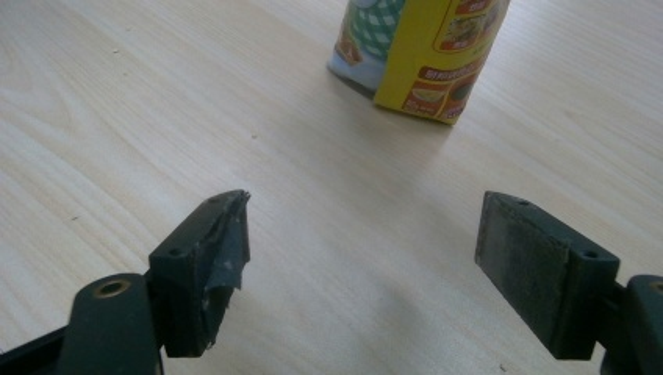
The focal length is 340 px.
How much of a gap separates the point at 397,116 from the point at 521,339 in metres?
0.115

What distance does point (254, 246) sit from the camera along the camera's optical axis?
0.134 m

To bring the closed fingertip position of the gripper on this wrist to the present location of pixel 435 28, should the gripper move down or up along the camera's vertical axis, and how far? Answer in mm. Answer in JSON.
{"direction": "up", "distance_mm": 66}

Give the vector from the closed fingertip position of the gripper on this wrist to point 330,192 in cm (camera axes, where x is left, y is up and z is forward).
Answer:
(0.9, 0.6, 3.9)

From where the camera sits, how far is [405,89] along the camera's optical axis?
153 mm

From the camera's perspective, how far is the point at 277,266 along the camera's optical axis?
0.131 metres

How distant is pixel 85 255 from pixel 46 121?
72mm

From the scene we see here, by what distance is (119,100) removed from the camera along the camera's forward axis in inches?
6.37

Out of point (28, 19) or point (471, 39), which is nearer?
point (471, 39)

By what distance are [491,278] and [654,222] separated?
133mm

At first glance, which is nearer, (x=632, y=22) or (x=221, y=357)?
(x=221, y=357)

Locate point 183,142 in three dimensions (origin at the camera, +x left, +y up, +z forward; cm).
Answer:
(6.7, 2.1, 15.4)

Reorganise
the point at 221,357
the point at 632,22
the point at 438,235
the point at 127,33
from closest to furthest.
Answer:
1. the point at 221,357
2. the point at 438,235
3. the point at 127,33
4. the point at 632,22

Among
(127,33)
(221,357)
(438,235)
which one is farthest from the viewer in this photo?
(127,33)

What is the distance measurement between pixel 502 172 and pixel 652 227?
7.4 cm

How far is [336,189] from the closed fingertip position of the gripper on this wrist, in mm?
42

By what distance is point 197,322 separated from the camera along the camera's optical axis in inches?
2.56

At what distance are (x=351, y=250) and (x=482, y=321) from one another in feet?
0.187

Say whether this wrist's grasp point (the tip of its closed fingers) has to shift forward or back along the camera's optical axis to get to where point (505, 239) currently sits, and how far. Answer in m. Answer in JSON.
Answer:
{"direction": "back", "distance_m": 0.026}

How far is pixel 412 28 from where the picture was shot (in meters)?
0.124

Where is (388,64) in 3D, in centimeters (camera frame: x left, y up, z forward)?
(-2.5, 5.2, 14.2)

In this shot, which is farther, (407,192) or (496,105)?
(496,105)

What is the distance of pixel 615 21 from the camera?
0.906ft

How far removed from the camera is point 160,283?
0.063m

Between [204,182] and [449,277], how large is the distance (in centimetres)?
11.0

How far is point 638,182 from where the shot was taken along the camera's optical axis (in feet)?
0.582

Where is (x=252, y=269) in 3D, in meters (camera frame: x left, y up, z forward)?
(0.030, -0.031, 0.129)
